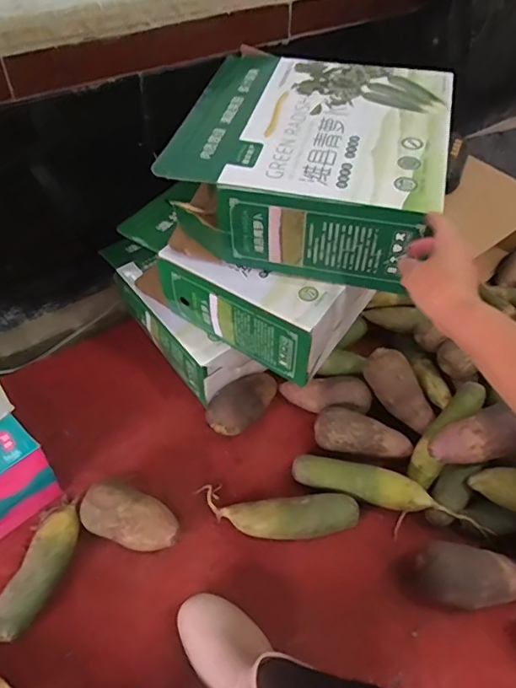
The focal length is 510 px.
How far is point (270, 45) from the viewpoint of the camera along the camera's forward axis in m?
0.92

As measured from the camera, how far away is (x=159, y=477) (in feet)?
2.62

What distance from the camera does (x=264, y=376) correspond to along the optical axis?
90.0cm

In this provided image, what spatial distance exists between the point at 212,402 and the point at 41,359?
0.35m

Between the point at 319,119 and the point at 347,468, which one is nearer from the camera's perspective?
the point at 319,119

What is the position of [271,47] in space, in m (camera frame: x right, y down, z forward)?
(0.026, -0.547, 0.936)

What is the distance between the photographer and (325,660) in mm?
680

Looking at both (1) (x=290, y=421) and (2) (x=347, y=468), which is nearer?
(2) (x=347, y=468)

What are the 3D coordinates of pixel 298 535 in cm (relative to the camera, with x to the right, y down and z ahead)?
(6.0, 28.0, 74.0)

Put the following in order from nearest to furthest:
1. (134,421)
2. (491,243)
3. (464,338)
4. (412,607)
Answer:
(464,338), (412,607), (134,421), (491,243)

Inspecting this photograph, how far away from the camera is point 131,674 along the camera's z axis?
2.107 feet

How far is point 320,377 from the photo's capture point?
2.948 feet

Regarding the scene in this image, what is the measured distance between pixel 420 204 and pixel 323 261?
5.63 inches

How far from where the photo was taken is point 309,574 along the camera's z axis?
727mm

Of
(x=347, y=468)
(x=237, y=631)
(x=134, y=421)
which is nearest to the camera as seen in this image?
(x=237, y=631)

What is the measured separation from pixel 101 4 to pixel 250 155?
371mm

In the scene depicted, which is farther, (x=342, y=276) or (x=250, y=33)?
(x=250, y=33)

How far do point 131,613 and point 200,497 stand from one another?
181 millimetres

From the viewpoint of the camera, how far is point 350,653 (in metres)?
0.69

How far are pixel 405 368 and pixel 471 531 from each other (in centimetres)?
26.9

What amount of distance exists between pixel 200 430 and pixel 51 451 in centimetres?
24.5

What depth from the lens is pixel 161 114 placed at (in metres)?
0.86

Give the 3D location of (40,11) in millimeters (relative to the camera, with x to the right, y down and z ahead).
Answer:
(-314, -481, 733)
